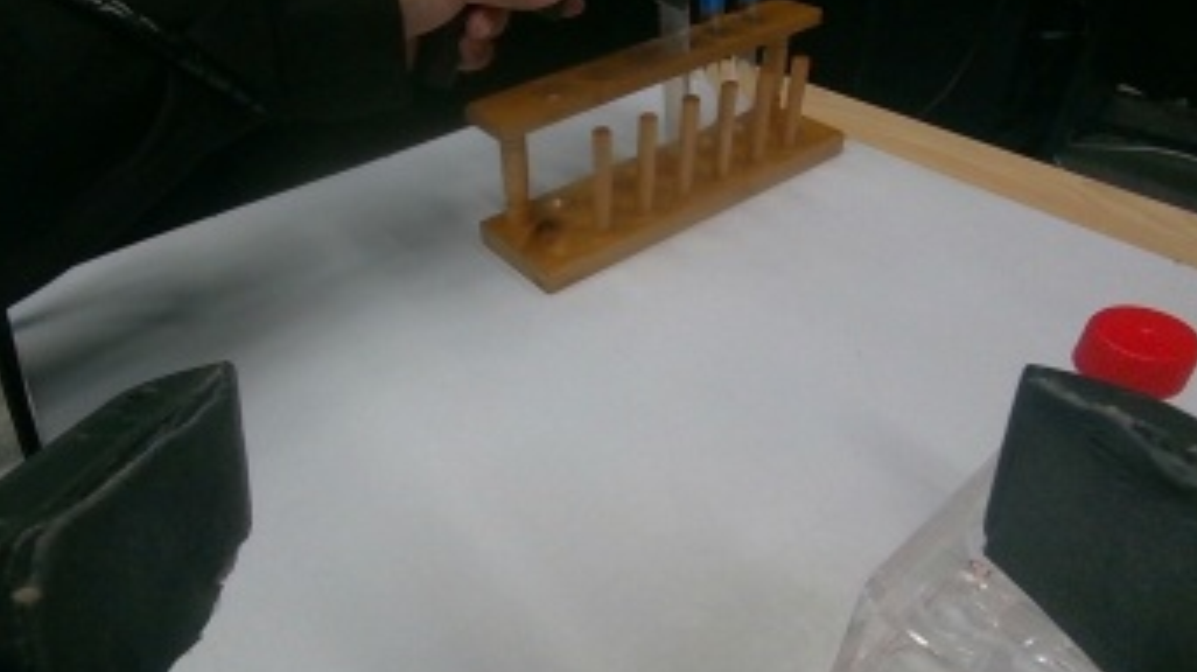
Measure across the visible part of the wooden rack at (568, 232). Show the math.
Physical span ≈ 10.2 cm
Edge pixels: (625, 49), (686, 224)
Span in pixels = √((686 − 625)² + (224 − 49)²) = 185 px
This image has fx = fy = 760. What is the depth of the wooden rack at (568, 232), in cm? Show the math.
Depth = focal length × physical span / span in pixels = 760 × 10.2 / 185 = 41.9 cm
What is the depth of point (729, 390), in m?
0.340
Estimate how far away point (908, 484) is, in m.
0.294
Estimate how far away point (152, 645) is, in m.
0.069
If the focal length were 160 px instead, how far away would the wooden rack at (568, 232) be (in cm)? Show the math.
Depth = focal length × physical span / span in pixels = 160 × 10.2 / 185 = 8.8 cm
